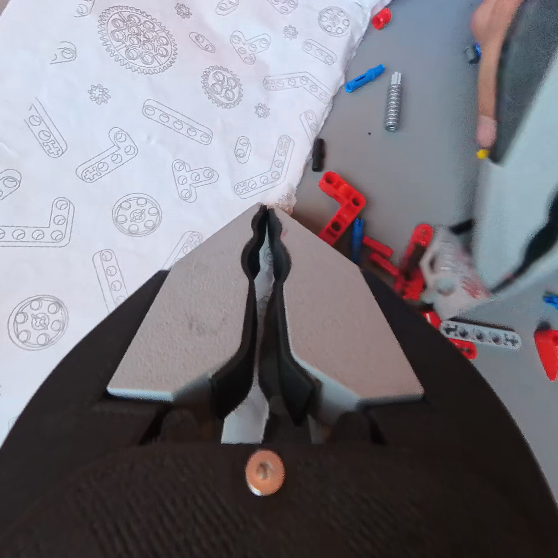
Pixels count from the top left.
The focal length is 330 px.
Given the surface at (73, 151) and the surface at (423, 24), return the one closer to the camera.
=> surface at (73, 151)
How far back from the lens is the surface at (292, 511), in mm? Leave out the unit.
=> 50
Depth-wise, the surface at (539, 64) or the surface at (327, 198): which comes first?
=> surface at (539, 64)
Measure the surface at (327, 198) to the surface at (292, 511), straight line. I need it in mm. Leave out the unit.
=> 131
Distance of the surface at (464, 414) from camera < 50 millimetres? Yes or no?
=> No.
